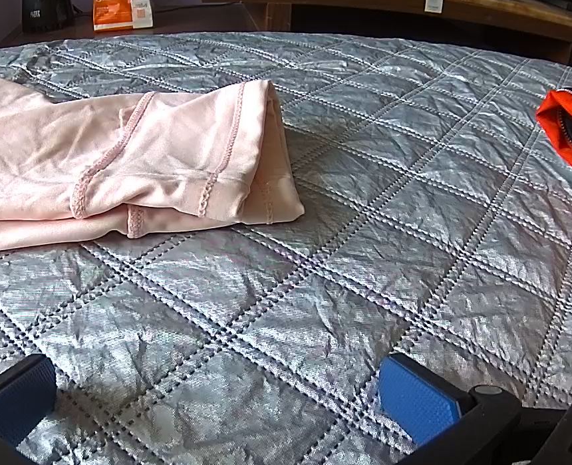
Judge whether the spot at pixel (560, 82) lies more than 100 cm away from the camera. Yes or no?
no
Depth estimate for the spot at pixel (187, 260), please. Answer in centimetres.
Roughly 19.9 cm.
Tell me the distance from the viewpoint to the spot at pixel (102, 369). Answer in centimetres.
Looks like 15.1 cm.
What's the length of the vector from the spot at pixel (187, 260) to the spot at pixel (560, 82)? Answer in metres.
Close to 0.485 m.
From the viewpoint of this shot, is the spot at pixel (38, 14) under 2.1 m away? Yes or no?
yes
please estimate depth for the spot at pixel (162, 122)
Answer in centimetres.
Roughly 26.0 cm from the viewpoint.
